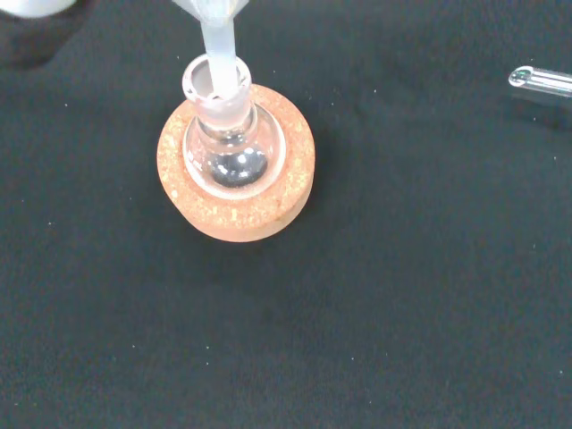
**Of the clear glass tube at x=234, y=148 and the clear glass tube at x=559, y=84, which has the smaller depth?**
clear glass tube at x=234, y=148

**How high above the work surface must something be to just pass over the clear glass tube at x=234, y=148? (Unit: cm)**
9.5

